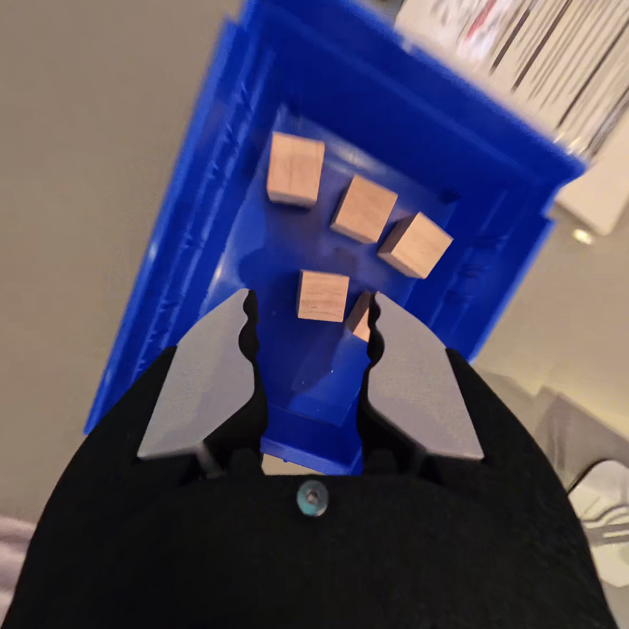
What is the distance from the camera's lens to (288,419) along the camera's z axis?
275 millimetres

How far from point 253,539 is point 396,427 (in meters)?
0.04

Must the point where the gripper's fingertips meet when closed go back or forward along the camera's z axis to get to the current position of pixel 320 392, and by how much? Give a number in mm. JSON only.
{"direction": "forward", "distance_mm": 141}

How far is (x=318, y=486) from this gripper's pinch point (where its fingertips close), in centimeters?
10.2

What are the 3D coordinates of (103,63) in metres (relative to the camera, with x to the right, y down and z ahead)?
(-0.165, -0.197, 0.207)

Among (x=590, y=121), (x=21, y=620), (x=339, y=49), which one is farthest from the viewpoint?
(x=590, y=121)

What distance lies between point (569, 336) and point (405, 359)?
340 mm

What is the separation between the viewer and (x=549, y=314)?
0.958 ft

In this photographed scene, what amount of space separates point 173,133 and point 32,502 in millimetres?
401

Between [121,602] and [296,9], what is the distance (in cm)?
22.6

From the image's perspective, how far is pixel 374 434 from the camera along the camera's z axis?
7.1cm

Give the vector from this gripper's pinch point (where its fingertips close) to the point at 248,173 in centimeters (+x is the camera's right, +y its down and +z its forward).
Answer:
(-5.4, -10.6, 7.5)

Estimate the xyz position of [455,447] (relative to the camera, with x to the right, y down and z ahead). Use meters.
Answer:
(0.033, 0.031, 0.061)

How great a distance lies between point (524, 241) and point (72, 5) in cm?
37.0

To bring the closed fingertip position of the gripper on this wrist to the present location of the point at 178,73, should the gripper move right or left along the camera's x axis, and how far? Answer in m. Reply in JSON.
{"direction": "left", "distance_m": 0.109}

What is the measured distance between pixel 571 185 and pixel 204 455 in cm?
37.5

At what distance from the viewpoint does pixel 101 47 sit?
0.20m

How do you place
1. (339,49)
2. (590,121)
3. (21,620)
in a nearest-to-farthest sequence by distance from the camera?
(21,620)
(339,49)
(590,121)

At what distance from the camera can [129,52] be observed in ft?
0.68

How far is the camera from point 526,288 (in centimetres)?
28.3

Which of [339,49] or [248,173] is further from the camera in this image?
[248,173]

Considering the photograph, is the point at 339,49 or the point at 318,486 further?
the point at 339,49

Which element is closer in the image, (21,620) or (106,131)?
(21,620)

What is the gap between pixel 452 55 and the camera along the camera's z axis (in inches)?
8.85

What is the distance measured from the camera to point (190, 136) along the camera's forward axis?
13.6cm

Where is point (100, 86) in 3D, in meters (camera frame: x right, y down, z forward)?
(-0.170, -0.182, 0.210)

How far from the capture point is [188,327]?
0.24 metres
